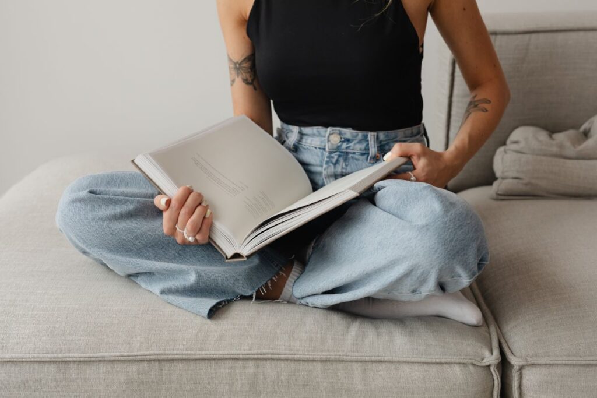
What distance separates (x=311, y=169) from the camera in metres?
1.19

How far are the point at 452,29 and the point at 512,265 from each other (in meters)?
0.46

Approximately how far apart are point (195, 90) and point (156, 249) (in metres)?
0.96

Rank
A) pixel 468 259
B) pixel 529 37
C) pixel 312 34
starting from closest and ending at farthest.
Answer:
pixel 468 259 < pixel 312 34 < pixel 529 37

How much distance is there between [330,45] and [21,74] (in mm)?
1195

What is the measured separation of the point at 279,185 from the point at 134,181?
0.30m

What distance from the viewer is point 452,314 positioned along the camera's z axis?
1.02m

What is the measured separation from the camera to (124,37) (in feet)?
6.15

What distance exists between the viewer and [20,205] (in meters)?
1.41

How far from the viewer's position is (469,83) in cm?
128

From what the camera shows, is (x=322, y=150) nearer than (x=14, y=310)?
No

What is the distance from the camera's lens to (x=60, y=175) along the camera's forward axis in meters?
1.59

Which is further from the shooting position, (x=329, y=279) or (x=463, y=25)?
(x=463, y=25)

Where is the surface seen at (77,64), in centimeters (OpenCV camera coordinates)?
(-67, -41, 191)

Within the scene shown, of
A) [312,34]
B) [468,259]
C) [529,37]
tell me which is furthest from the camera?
[529,37]

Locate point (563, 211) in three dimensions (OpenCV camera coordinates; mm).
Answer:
(573, 26, 1360)

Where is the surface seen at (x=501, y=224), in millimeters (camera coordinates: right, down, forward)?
(431, 54, 1333)

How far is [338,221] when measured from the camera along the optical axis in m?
1.07

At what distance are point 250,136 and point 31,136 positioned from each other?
46.2 inches

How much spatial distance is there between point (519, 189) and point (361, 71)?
21.1 inches

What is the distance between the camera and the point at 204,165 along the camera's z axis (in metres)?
1.03

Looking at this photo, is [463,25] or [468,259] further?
[463,25]

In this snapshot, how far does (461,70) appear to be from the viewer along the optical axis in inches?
50.2
